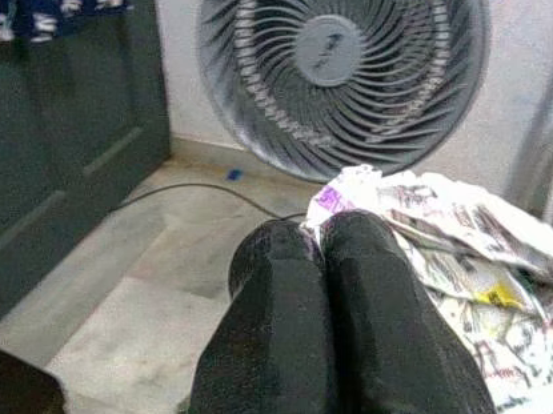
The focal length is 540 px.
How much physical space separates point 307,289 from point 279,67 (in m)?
0.452

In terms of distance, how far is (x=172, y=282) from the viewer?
3.774ft

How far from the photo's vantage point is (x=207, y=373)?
0.066 m

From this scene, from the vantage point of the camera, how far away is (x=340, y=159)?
1.698 feet

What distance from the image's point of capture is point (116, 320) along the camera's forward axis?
41.95 inches

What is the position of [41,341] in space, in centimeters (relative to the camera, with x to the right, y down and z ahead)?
(-44.5, 25.5, 102.2)

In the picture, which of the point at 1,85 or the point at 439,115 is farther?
the point at 1,85

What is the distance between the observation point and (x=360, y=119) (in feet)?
1.613

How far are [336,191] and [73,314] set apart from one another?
3.528 feet

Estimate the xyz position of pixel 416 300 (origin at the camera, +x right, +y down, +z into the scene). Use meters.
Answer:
(0.018, 0.012, 0.070)

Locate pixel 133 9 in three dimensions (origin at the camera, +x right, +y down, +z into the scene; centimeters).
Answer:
(-33.6, -46.3, 126.1)

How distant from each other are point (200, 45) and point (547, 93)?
86.2 cm

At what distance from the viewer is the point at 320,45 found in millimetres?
472

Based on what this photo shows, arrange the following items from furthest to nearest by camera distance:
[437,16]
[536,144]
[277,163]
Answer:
[536,144]
[277,163]
[437,16]

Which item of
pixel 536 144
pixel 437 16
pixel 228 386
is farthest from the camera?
pixel 536 144

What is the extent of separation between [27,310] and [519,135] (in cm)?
108.7

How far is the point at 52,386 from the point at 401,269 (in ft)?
1.648

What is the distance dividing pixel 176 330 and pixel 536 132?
0.851 metres

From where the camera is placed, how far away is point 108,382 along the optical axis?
954mm

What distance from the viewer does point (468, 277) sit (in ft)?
0.368

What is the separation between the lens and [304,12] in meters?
0.468

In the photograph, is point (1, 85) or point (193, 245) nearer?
point (1, 85)

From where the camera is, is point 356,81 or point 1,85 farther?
point 1,85
